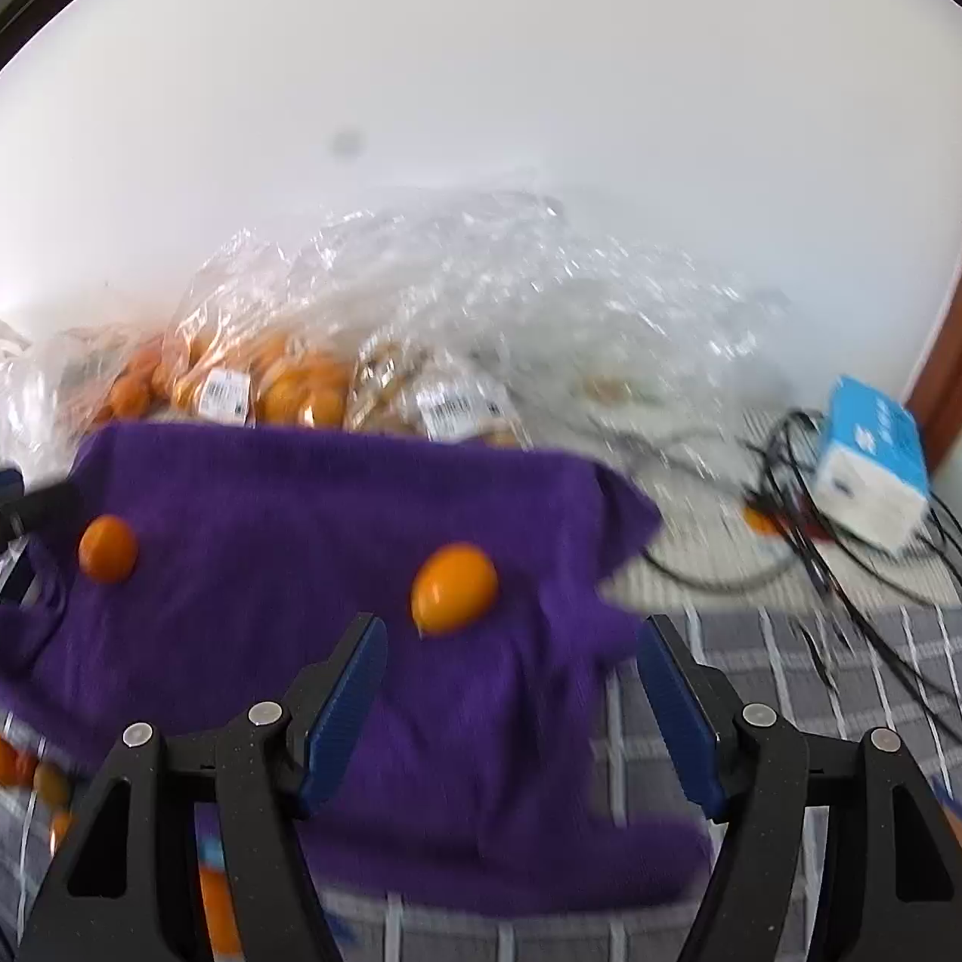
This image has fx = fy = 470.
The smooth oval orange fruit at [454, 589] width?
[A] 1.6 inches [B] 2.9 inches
[A] 1.6 inches
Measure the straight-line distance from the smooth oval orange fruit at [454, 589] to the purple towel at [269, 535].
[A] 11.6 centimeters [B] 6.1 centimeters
[A] 11.6 centimeters
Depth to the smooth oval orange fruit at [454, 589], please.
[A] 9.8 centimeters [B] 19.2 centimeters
[B] 19.2 centimeters
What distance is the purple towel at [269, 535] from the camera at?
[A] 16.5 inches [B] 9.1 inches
[B] 9.1 inches
